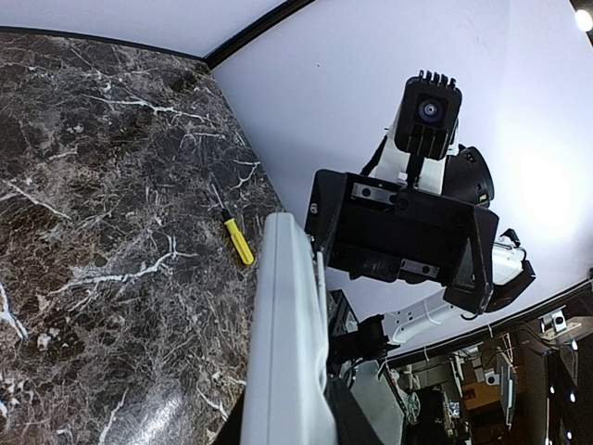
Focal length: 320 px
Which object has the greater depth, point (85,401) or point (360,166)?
Point (360,166)
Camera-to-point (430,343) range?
32.8 inches
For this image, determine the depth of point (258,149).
32.3 inches
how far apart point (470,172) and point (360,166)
20.0 inches
